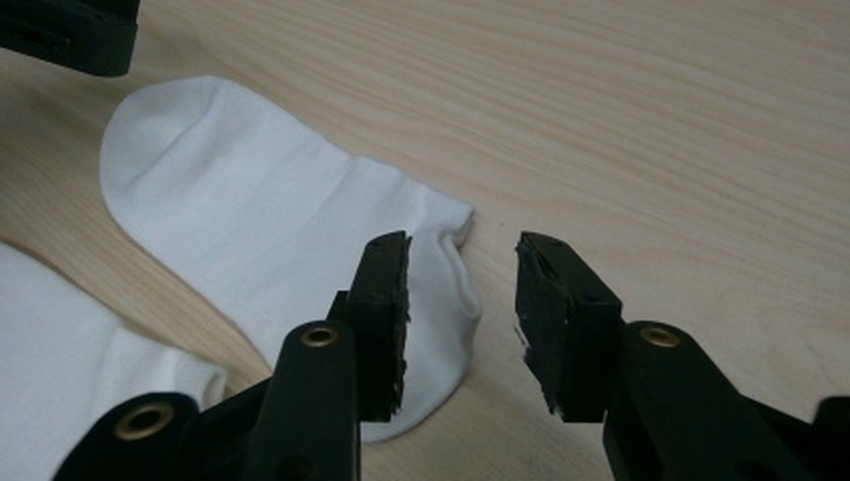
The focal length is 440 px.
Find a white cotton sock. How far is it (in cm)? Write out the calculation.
Pixel: (255, 207)
Endpoints: (231, 318), (358, 157)
Apparent span = √((358 - 231)² + (318 - 157)²) = 205 px
True span ≈ 7.9 cm
Distance = focal length × true span / apparent span = 440 × 7.9 / 205 = 17.0 cm
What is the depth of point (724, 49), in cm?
21.1
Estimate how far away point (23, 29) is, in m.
0.15
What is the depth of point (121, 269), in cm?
16.8
